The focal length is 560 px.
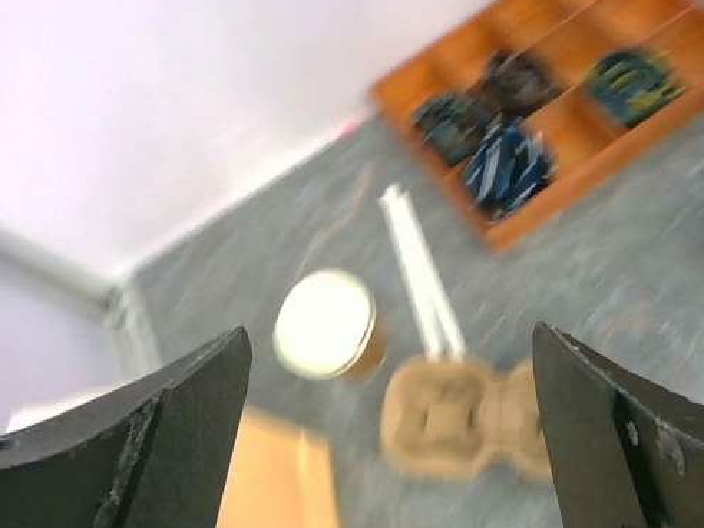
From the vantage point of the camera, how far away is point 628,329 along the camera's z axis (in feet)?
1.706

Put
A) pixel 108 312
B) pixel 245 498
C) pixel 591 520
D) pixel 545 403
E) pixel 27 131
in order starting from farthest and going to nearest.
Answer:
pixel 108 312
pixel 27 131
pixel 245 498
pixel 545 403
pixel 591 520

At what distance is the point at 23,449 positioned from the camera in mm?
74

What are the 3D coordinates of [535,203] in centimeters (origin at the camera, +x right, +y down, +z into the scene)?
(18.6, -6.2, 55.8)

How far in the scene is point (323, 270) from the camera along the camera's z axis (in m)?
0.668

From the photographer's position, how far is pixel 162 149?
0.663m

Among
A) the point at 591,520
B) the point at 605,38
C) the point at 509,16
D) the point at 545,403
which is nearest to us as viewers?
the point at 591,520

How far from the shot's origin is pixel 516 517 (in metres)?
0.489

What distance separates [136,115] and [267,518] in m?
0.433

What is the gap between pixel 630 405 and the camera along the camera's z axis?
86 millimetres

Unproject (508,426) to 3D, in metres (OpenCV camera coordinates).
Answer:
(0.136, 0.142, 0.480)

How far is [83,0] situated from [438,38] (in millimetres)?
397

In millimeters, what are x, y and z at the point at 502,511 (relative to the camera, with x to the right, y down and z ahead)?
(136, 223, 495)

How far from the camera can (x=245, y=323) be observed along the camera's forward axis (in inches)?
26.54

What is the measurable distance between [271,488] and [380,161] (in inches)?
16.21

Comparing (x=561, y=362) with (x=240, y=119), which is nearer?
(x=561, y=362)

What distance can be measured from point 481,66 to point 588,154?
192 mm

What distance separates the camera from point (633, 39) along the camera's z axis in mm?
641

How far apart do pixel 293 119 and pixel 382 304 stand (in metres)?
0.263

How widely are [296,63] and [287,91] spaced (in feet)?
0.119

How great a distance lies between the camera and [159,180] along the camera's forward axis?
69.3 cm

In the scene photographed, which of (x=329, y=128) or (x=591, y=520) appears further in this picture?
(x=329, y=128)
